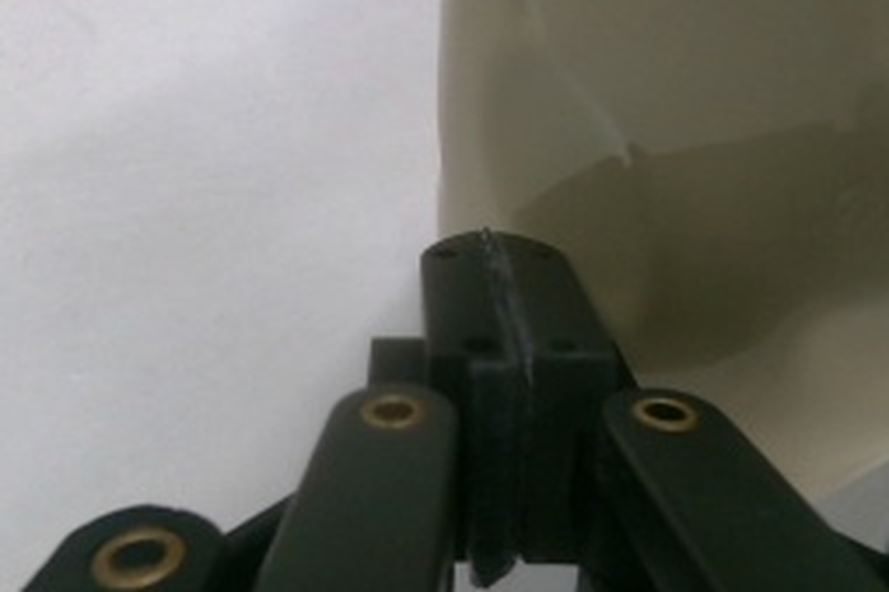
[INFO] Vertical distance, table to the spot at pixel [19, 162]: 0.000 m
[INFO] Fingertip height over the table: 0.034 m
